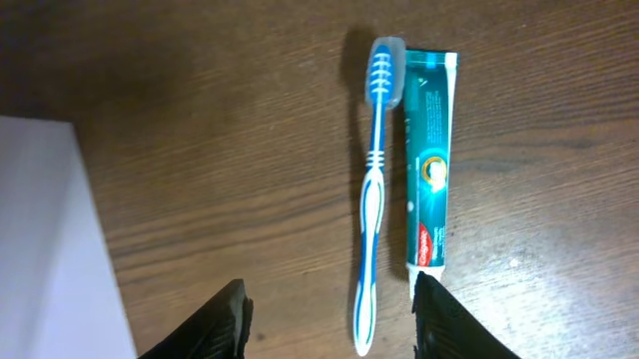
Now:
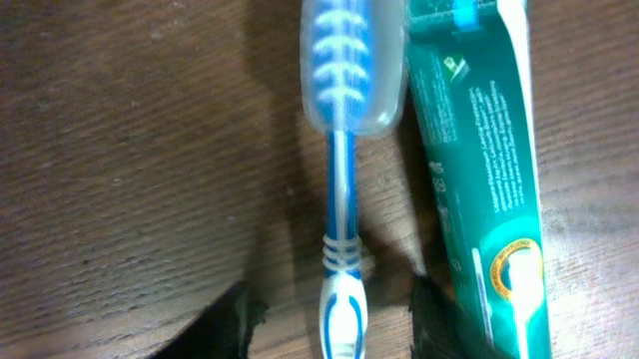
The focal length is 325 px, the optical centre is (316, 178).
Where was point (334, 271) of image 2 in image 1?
[371, 166]
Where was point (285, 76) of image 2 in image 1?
[353, 86]
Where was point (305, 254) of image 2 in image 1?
[355, 169]
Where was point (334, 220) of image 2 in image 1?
[373, 141]
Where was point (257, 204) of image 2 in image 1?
[334, 143]
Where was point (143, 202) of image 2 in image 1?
[282, 138]
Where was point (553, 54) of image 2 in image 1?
[471, 85]
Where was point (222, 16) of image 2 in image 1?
[329, 60]
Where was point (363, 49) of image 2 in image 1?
[388, 75]
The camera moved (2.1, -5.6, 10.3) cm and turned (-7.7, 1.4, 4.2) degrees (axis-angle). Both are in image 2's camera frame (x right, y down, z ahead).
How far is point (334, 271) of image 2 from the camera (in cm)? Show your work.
In image 1: (371, 166)
Lens distortion: small
Corrected for the turn = (371, 166) rotated by (7.7, -1.4, -4.2) degrees = (361, 118)
Parallax in y = 118 - 271 = -153 px
Pixels from centre = 118 - 178 = -60 px
Depth = (focal length × move down - pixels from centre × move ahead) / parallax = (325 × (-5.6) - (-60) × 10.3) / (-153) = (-1820 - (-618)) / (-153) = -1202 / (-153) = 7.9 cm
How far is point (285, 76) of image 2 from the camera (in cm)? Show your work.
In image 1: (353, 86)
Lens distortion: small
Corrected for the turn = (353, 86) rotated by (7.7, -1.4, -4.2) degrees = (338, 35)
Parallax in x = 338 - 285 = 53 px
Pixels from centre = 338 - 316 = 22 px
Depth = (focal length × move right - pixels from centre × move ahead) / parallax = (325 × 2.1 - 22 × 10.3) / 53 = (682.5 - 226.6) / 53 = 455.9 / 53 = 8.6 cm
